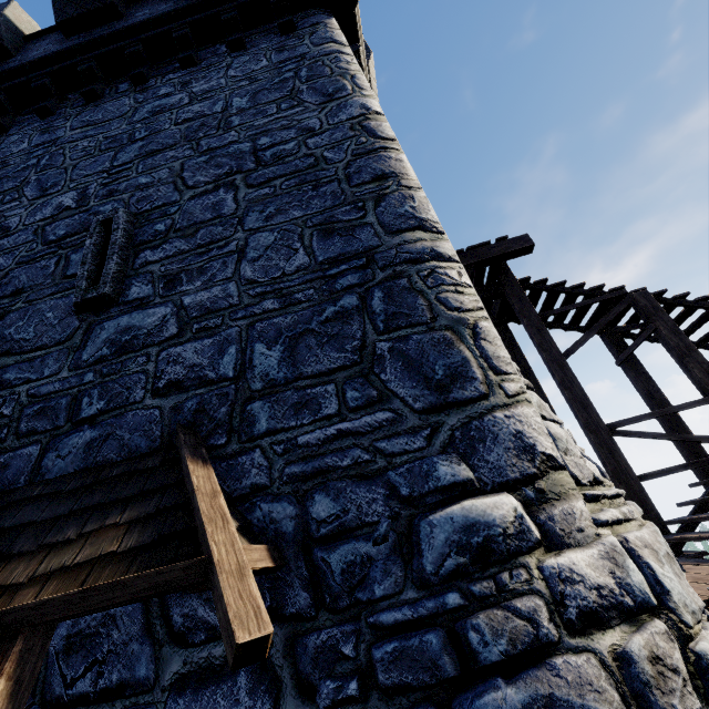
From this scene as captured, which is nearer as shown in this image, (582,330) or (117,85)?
(117,85)

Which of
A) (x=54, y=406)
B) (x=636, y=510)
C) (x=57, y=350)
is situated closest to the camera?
(x=636, y=510)

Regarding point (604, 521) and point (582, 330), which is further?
point (582, 330)

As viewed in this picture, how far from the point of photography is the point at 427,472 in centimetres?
247

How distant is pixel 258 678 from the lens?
2135 mm

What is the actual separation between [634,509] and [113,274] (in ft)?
17.9

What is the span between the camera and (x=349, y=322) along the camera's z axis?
10.7 ft

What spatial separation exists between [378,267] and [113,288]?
3.01 metres

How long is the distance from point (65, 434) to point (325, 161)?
413cm

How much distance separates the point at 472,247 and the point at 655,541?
6.08 meters

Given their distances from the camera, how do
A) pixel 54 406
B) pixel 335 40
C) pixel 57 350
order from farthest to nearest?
pixel 335 40 > pixel 57 350 > pixel 54 406

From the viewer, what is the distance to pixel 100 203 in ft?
16.7

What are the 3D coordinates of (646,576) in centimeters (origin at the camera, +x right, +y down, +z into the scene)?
(173, 132, 210)

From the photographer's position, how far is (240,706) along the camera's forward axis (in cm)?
209

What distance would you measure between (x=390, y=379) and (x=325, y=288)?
1199mm

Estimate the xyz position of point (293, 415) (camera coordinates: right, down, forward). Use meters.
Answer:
(-0.51, 0.51, 2.92)

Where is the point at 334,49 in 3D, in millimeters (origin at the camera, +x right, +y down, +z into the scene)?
(-348, -5182, 6020)

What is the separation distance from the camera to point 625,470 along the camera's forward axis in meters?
6.09

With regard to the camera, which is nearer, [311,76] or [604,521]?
[604,521]

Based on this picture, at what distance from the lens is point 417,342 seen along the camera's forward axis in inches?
119

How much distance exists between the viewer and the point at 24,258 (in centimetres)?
477

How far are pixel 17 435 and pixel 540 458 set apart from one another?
15.0 ft

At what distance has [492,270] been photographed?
26.7 ft
